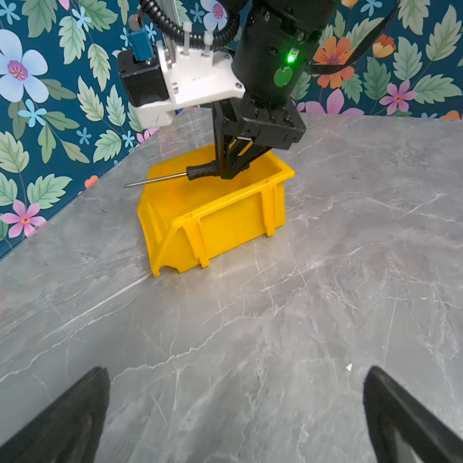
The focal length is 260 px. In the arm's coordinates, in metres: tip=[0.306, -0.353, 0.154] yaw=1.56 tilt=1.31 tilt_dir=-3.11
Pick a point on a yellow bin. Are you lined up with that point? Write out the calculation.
Yellow bin: at (199, 217)
Where the gripper would land if it went straight down: (272, 458)
Gap right in the image ≈ -0.051 m
Gap up in the image ≈ 0.175 m
Image right, in the arm's axes = (cos(yaw), sin(yaw)) = (cos(1.56), sin(1.56)) = (0.011, 1.000)
Image up, in the arm's axes = (-sin(yaw), cos(yaw)) = (-1.000, 0.011)
Move = gap right * image right + gap up * image up = -0.051 * (0.011, 1.000) + 0.175 * (-1.000, 0.011) = (-0.176, -0.049) m
Target = tip + move = (0.306, -0.353) + (-0.176, -0.049) = (0.130, -0.402) m
Length of the move = sqrt((-0.176)^2 + (-0.049)^2) = 0.183 m
Lined up (within 0.02 m)? 0.183 >= 0.02, so no
